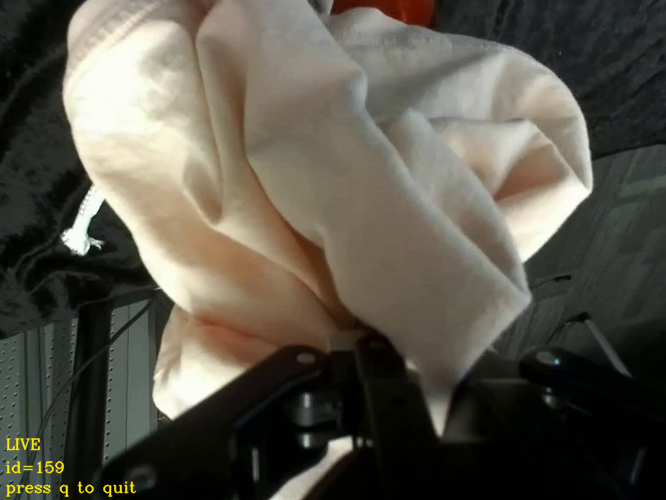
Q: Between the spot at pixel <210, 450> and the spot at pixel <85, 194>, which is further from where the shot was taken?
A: The spot at pixel <85, 194>.
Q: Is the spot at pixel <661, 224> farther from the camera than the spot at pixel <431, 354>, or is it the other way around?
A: The spot at pixel <661, 224>.
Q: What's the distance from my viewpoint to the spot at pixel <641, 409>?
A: About 4.2 in.
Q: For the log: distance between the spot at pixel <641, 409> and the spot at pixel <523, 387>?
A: About 0.9 in.
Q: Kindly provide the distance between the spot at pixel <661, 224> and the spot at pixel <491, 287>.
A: About 115.4 in.
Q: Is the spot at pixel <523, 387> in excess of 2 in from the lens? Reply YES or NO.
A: YES.
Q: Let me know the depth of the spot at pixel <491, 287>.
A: About 4.9 in.
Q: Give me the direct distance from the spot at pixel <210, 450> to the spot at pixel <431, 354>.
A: About 2.4 in.
